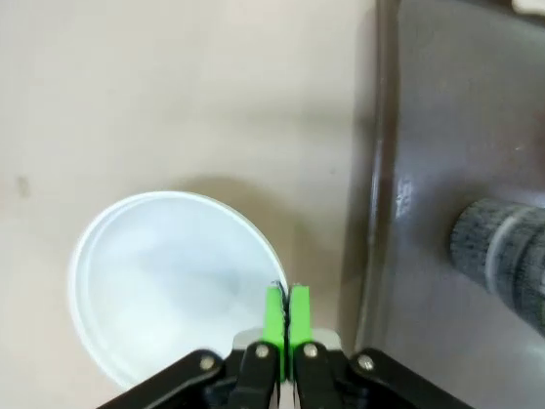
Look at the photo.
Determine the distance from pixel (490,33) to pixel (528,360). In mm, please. about 242 millimeters
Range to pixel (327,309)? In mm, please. about 210 millimeters
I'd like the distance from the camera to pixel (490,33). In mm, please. about 177 millimeters
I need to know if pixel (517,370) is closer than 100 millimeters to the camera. nope
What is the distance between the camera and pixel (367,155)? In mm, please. about 196 millimeters
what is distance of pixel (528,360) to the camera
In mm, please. about 207 millimeters
